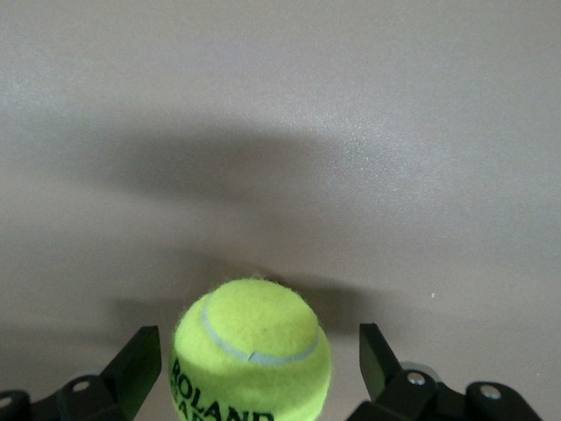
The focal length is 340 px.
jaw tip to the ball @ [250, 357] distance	5 cm
